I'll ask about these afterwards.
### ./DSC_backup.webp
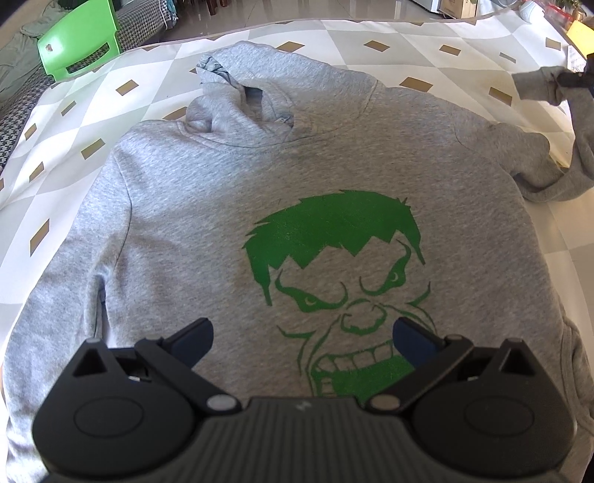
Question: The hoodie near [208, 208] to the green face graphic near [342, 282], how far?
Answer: 0.127 metres

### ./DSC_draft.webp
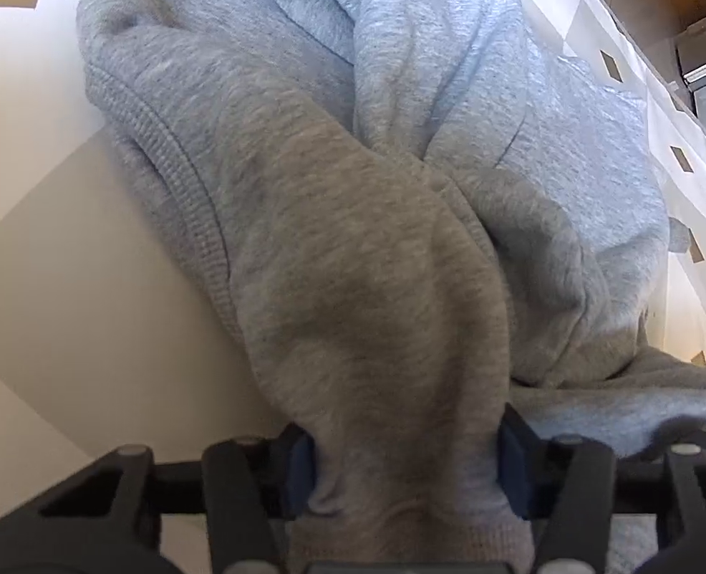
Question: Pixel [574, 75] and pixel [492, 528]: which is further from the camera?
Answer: pixel [574, 75]

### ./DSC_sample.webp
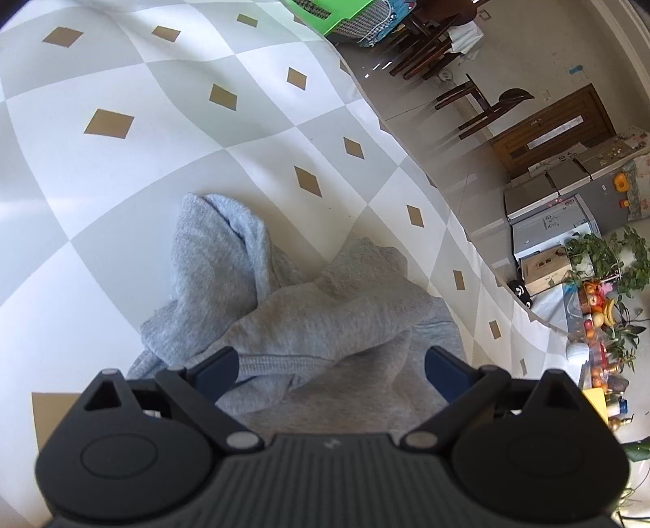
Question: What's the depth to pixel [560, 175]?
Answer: 2.091 metres

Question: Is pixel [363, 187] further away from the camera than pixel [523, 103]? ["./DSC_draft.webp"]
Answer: no

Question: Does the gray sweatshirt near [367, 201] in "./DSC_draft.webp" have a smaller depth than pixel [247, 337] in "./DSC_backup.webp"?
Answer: yes

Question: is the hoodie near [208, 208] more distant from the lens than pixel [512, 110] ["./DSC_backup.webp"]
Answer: no

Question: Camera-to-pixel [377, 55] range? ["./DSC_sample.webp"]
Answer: 1.723 metres

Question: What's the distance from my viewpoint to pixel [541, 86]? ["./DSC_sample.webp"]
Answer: 2.717 metres

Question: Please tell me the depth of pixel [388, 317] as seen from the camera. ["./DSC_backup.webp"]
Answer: 0.170 metres

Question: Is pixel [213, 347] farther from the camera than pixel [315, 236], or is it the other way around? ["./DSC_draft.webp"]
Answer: pixel [213, 347]

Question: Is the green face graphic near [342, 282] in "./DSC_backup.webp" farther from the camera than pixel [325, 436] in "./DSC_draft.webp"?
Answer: yes

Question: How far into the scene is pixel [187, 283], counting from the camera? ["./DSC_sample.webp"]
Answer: 0.186 metres

